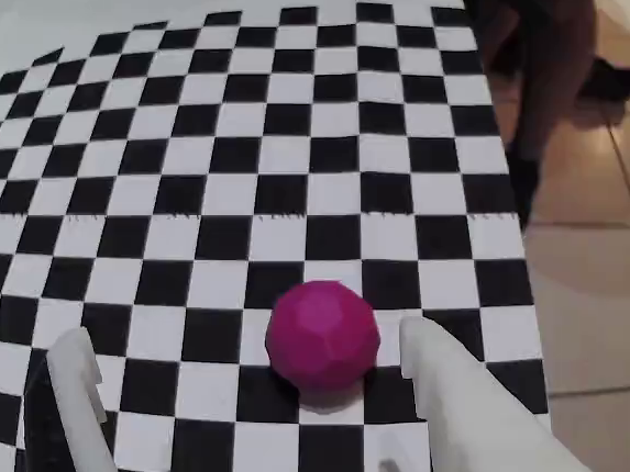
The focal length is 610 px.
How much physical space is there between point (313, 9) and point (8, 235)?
193mm

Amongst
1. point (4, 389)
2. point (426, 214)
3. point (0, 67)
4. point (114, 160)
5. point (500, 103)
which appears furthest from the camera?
point (500, 103)

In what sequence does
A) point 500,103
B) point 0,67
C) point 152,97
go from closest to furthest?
point 152,97
point 0,67
point 500,103

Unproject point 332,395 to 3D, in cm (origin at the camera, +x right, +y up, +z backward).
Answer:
(0.5, -5.1, -18.6)

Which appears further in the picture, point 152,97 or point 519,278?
point 152,97

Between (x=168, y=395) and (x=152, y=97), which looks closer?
(x=168, y=395)

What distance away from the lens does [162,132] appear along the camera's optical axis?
0.252 m

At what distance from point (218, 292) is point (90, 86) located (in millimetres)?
139

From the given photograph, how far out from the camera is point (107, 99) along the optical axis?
0.266 meters

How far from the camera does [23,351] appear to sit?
194 millimetres

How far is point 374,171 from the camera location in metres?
0.236

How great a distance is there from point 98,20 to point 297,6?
0.117m

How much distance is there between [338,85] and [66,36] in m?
0.165

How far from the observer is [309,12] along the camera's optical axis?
30.0 cm

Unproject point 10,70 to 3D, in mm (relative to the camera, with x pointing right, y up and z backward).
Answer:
(-176, 93, -287)

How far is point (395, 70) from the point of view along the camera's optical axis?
0.270 metres

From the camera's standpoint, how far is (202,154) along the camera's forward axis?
24.4cm

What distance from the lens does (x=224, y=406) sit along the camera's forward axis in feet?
0.606

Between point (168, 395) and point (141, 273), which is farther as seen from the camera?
point (141, 273)

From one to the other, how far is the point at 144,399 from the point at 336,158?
120 millimetres

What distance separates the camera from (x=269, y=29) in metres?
0.292

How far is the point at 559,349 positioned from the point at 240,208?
93.5cm

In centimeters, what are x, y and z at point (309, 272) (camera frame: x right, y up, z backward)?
(-0.2, -1.3, -21.1)
